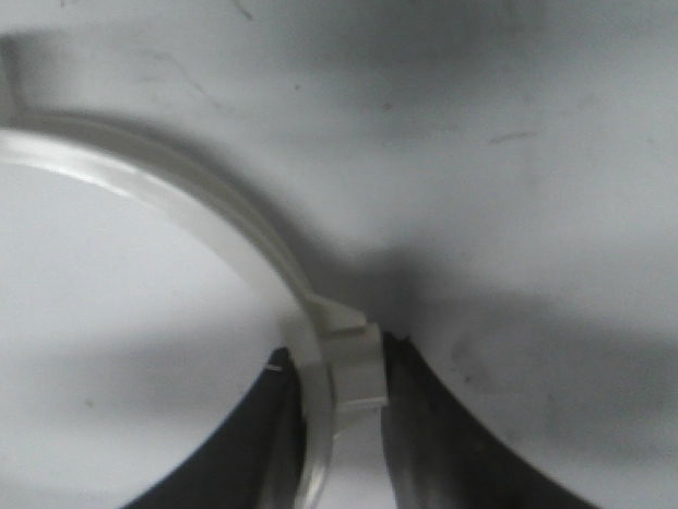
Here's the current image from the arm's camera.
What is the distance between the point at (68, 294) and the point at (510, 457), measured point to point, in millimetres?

About 99 mm apart.

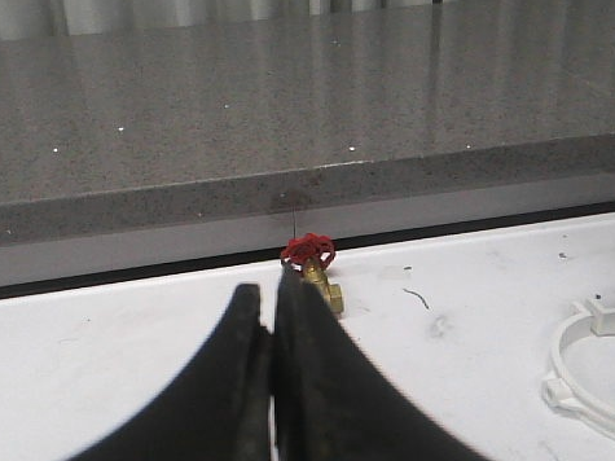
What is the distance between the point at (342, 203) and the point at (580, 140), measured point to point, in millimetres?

About 237 mm apart.

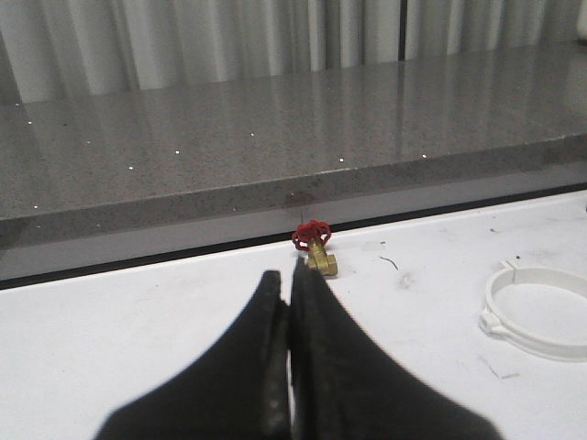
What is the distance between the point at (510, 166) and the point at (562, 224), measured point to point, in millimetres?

About 100 mm apart.

